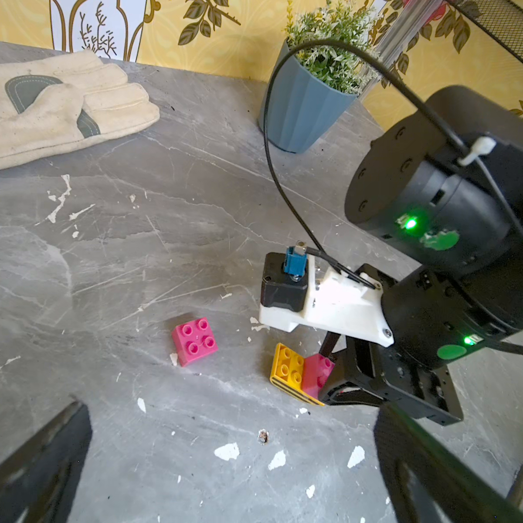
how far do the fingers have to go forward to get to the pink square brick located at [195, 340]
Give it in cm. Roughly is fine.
14 cm.

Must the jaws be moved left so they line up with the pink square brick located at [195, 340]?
Yes.

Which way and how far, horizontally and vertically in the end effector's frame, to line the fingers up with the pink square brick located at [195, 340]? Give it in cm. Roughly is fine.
Left by 3 cm and down by 9 cm.

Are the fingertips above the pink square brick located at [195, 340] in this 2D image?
No.

